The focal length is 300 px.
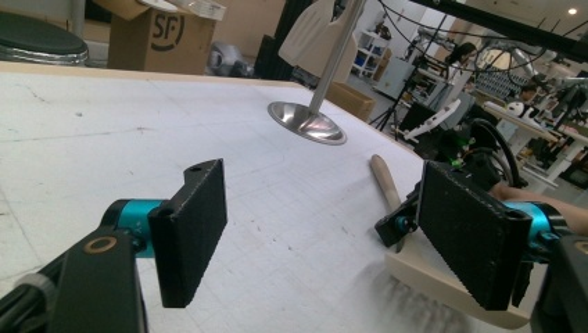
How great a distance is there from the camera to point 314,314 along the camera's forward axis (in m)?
0.20

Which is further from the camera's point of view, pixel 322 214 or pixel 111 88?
pixel 111 88

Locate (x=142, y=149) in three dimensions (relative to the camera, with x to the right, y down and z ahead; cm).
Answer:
(-14.4, -1.6, 28.5)

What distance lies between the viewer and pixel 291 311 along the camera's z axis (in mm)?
198

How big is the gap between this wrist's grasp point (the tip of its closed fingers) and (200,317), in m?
0.12

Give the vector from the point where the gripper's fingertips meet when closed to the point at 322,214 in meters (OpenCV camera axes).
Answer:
(0.019, 0.042, 0.194)

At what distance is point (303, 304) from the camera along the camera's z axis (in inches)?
8.11

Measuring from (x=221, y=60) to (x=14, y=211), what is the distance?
2429 millimetres

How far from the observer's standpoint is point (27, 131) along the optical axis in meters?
0.25

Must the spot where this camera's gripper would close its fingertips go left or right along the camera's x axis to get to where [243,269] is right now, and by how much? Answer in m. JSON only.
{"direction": "left", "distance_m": 0.045}

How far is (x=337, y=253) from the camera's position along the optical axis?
0.27 meters

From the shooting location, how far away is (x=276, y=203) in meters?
0.29

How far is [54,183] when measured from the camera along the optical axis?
21.2 centimetres

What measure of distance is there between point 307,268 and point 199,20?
6.156 feet

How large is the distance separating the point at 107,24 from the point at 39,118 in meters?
2.51

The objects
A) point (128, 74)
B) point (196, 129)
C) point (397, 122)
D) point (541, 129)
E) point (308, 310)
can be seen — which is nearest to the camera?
point (308, 310)

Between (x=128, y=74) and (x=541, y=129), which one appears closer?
(x=128, y=74)

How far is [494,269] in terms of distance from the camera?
0.226 ft

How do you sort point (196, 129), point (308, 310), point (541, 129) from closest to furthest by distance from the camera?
point (308, 310) → point (196, 129) → point (541, 129)

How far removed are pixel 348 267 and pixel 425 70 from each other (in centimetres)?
402.9

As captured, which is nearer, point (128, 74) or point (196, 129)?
point (196, 129)

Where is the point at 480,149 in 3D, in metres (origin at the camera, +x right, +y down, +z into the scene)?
(0.186, -0.017, 0.300)

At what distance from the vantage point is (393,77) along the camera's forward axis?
447.5cm

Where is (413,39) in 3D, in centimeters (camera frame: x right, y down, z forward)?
(165.1, -174.8, 413.2)

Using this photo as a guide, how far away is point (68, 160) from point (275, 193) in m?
0.18

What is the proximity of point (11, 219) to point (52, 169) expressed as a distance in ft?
0.18

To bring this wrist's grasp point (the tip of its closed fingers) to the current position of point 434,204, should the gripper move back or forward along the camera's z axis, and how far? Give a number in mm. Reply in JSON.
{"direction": "back", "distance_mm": 18}
